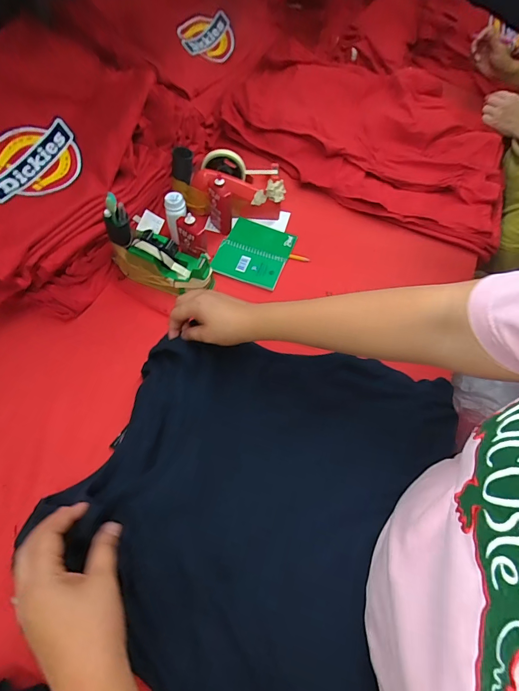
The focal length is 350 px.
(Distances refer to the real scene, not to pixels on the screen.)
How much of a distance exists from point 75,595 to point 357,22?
138.8 cm

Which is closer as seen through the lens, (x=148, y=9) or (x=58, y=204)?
(x=58, y=204)

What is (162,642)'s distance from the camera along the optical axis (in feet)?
1.222

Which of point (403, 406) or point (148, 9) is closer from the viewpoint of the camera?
point (403, 406)

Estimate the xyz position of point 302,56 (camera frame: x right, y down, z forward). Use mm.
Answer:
(108, -723, 880)

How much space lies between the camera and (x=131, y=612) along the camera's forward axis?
1.262 ft

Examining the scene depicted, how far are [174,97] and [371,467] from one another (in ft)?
2.430

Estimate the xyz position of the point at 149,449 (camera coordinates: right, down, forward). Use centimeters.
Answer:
(-15.1, 14.2, 48.2)

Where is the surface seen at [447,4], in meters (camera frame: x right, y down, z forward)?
(0.571, -1.037, 1.072)

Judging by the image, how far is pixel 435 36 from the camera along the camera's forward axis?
3.602 ft

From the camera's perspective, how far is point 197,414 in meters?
0.505

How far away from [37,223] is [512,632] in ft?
2.263

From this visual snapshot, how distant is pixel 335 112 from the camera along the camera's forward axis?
0.826 m

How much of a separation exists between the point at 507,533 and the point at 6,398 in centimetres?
64.2

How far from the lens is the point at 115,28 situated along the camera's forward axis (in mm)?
816

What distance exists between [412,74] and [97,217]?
0.920 m

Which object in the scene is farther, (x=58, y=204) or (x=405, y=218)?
(x=405, y=218)

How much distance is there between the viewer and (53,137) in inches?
25.83

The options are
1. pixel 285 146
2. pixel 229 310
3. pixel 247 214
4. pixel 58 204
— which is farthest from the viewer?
pixel 285 146

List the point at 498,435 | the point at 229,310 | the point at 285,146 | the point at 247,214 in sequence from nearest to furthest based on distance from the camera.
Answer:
the point at 498,435 → the point at 229,310 → the point at 247,214 → the point at 285,146

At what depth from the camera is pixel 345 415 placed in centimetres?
52.9

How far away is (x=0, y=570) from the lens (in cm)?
44.5

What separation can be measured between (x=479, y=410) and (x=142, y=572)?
0.720 meters
